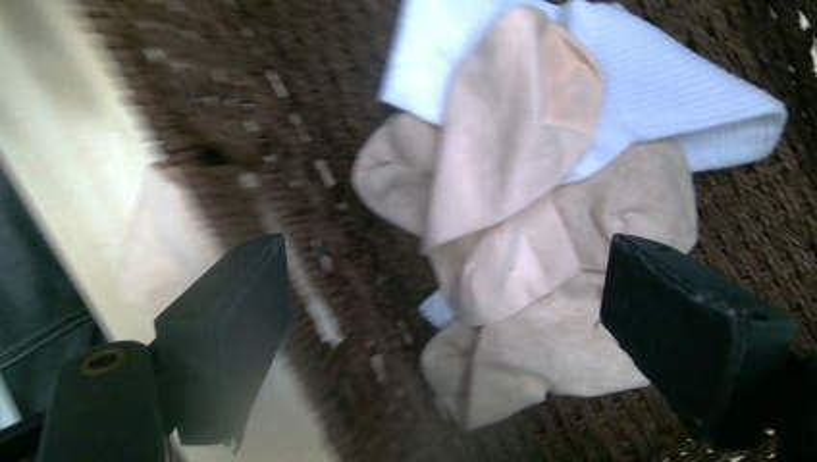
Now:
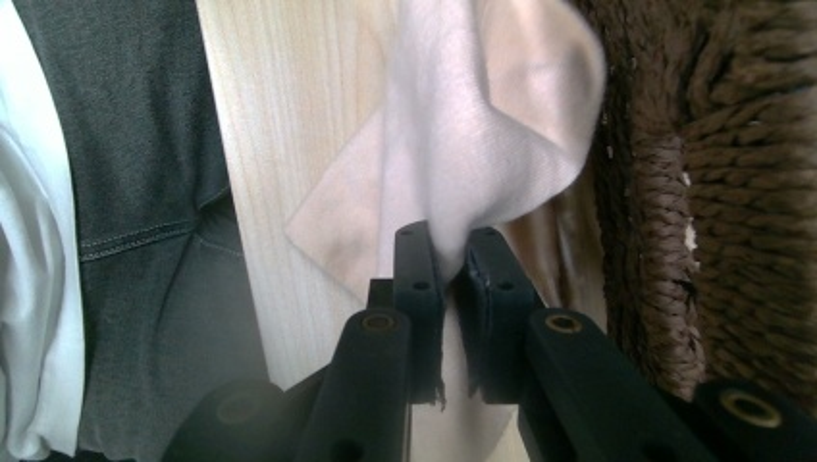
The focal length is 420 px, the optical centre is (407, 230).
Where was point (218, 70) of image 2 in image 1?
[34, 193]
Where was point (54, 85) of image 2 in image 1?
out of view
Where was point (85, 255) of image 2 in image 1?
[2, 363]
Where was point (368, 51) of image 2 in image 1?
[134, 146]
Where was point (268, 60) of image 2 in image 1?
[67, 175]
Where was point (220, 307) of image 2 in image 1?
hidden
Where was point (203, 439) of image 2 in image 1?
on the gripper
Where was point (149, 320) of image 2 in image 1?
hidden
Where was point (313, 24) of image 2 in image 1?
[89, 139]
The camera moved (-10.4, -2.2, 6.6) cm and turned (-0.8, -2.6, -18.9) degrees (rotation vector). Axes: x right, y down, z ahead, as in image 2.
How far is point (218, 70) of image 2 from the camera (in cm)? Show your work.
Same point in image 1: (34, 193)
Lens distortion: small
Without the rotation = (34, 193) rotated by (0.8, 2.6, 18.9) degrees = (97, 77)
Shift in x = 97 - 218 = -121 px
Pixels from centre = 97 - 407 = -310 px
Depth = (focal length * move right - pixels from centre * move ahead) / shift = (420 * (-10.4) - (-310) * 6.6) / (-121) = (-4368 - (-2046)) / (-121) = -2322 / (-121) = 19.2 cm
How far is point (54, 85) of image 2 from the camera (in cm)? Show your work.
Same point in image 1: out of view, so can't triangulate
Estimated depth ~ 24.8 cm
